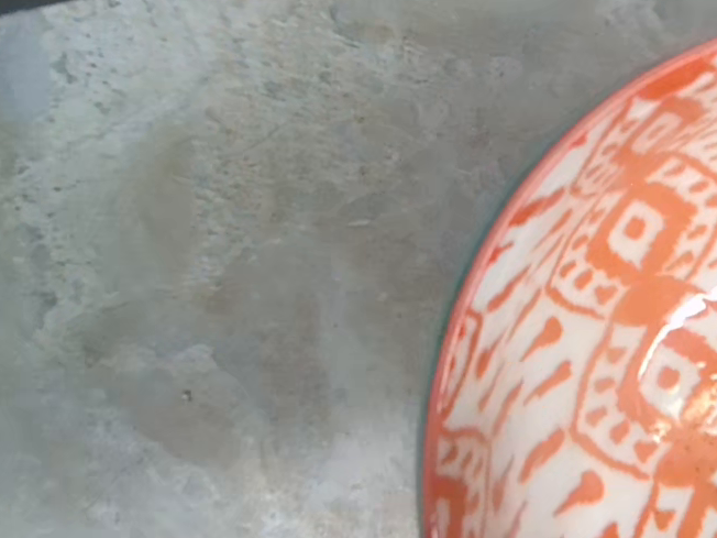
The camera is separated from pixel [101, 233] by 6.3 inches.
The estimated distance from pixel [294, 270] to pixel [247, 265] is 0.4 inches.
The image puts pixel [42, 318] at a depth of 6.3 inches.
